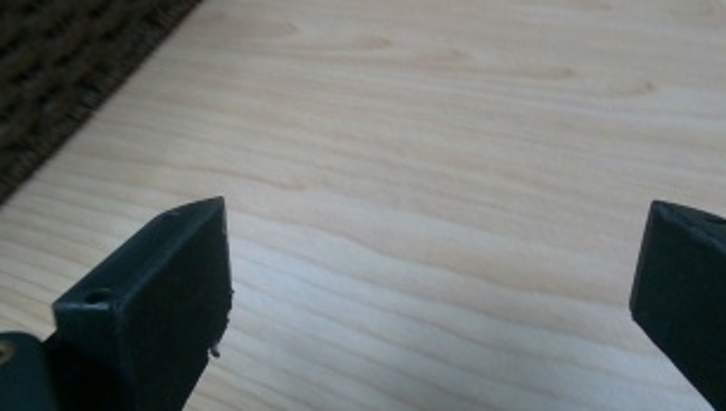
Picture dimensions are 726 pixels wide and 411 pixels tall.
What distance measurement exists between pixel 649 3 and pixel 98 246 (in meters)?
0.269

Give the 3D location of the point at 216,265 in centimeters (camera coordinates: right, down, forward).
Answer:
(-2.5, 1.0, 8.9)

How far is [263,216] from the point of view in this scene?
18.6cm

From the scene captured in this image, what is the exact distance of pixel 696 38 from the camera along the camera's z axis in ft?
0.752

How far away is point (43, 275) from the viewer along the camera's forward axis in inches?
6.98

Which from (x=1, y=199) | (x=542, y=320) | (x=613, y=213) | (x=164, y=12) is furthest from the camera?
(x=164, y=12)

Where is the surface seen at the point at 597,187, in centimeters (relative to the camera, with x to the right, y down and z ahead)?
(8.4, -0.6, 18.1)

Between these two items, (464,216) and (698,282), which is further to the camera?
(464,216)

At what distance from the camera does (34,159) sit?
20.5cm

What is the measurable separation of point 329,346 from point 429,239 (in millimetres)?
49

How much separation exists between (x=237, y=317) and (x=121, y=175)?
0.273 ft

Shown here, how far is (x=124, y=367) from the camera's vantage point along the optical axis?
0.065m

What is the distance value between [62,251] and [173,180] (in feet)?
0.147

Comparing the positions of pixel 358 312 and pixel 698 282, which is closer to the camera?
pixel 698 282

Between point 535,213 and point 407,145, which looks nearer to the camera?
point 535,213

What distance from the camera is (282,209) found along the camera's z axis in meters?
0.187

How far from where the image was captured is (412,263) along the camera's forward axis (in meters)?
0.169

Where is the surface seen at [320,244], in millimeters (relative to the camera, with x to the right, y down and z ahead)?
(-14, 13, 177)

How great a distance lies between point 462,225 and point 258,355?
0.079 meters

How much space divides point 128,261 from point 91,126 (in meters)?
0.176

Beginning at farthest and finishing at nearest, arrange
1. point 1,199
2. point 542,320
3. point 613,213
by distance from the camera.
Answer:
point 1,199 > point 613,213 > point 542,320

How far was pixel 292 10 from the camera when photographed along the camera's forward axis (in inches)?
10.57

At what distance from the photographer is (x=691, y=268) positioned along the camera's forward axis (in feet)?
0.258
